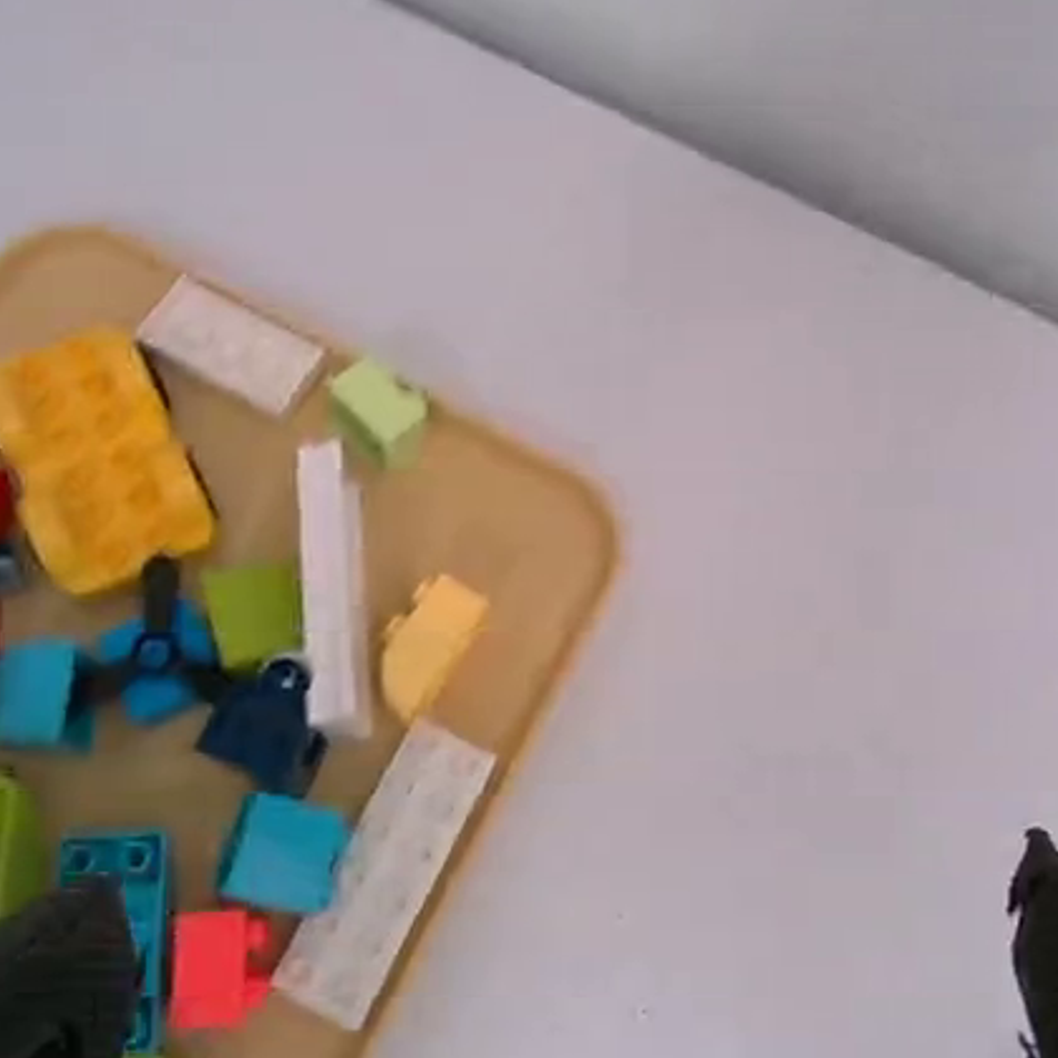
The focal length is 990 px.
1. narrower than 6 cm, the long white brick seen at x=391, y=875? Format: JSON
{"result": true}
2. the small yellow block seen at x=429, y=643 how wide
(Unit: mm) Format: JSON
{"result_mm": 27}
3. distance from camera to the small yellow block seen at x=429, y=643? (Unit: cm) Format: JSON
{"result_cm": 32.8}
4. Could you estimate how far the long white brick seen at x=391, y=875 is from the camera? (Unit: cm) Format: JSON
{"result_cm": 32.1}
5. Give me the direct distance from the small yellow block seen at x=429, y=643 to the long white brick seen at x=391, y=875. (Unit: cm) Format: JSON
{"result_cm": 7.6}
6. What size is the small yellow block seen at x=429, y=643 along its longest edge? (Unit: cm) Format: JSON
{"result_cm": 4.8}
